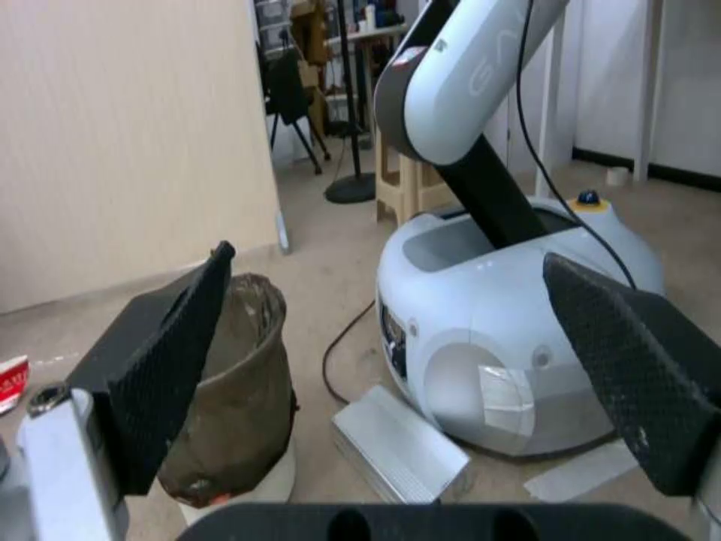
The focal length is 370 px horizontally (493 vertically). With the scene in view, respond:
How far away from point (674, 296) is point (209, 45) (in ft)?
5.378

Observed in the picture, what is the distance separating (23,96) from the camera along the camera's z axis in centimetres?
127.3

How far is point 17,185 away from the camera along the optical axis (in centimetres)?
132.6

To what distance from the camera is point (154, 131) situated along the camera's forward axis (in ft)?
4.612

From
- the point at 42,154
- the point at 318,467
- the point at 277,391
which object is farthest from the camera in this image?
the point at 42,154

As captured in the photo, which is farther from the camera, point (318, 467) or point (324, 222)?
point (324, 222)

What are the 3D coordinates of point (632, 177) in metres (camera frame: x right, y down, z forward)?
(1.277, -0.325, 1.710)

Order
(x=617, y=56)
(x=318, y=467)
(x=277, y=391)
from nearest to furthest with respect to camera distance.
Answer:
(x=277, y=391) → (x=318, y=467) → (x=617, y=56)

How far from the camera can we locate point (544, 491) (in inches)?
22.52

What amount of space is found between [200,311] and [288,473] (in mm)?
592

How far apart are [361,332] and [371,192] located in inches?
42.48

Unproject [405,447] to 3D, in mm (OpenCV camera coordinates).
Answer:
(72, 228, 619)

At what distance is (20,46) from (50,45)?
0.088 meters

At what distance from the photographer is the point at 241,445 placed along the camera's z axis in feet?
1.719

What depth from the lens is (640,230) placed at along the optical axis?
1.271 metres

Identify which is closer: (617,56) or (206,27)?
(206,27)

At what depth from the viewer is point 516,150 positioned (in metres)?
2.009

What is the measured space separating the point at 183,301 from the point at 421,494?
21.28 inches

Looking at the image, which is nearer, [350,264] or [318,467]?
[318,467]

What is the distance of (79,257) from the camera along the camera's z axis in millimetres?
1431

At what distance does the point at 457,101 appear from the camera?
0.557m

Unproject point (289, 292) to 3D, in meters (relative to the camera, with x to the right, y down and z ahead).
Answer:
(-0.254, 0.061, 1.265)

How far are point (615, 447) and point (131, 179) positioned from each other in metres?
1.642
